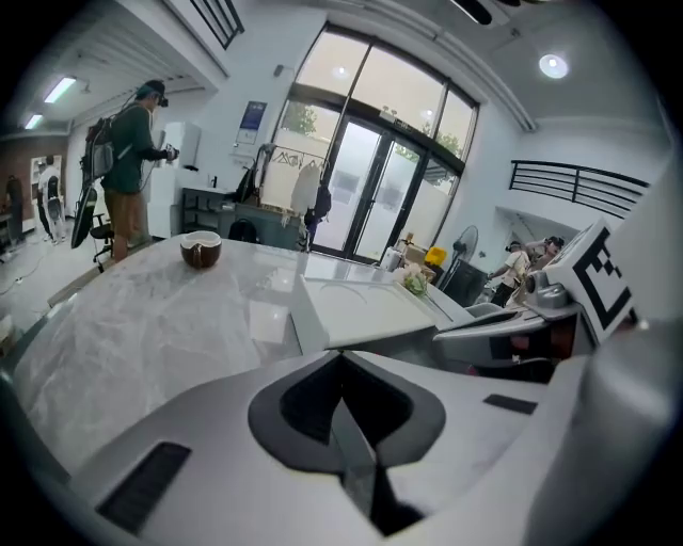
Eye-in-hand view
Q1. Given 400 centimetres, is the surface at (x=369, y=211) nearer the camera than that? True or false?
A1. True

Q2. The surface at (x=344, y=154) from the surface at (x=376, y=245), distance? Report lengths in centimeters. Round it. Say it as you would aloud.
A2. One hundred seventy-five centimetres

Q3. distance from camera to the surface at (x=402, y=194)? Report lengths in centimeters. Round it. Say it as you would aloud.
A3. Two hundred seventy-one centimetres

